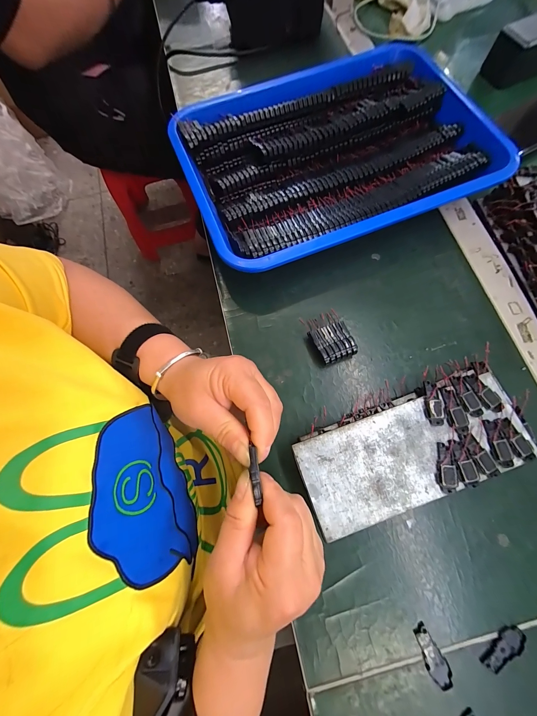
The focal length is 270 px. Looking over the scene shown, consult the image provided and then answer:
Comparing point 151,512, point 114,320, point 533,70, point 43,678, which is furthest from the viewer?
point 533,70

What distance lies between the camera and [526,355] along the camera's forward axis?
28.2 centimetres

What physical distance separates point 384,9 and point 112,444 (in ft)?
2.70

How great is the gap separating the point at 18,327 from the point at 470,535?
392 mm

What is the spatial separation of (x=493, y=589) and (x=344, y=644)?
0.13 metres

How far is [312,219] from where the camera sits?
0.30m

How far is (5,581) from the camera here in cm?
14.3

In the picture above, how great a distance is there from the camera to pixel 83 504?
17.9cm

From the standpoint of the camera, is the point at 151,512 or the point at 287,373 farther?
the point at 287,373

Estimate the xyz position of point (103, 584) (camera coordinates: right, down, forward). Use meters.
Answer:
(-0.104, 0.142, 0.169)

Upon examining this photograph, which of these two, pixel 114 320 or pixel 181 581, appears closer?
pixel 181 581

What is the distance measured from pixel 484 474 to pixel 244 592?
8.25 inches

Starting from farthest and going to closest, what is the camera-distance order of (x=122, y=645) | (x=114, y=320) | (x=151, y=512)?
(x=114, y=320)
(x=151, y=512)
(x=122, y=645)

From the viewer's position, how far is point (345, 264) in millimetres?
319

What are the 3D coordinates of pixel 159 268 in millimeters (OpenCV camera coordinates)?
(-528, -435, 1309)

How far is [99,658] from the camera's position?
0.486 feet

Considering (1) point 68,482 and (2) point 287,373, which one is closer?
(1) point 68,482

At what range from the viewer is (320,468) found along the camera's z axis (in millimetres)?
232

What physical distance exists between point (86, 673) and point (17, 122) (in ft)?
7.99

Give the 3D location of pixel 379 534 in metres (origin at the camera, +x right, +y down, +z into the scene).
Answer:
(0.099, 0.157, 0.240)

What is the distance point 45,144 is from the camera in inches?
64.30

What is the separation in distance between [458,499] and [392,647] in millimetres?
131

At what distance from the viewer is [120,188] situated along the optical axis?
3.507ft
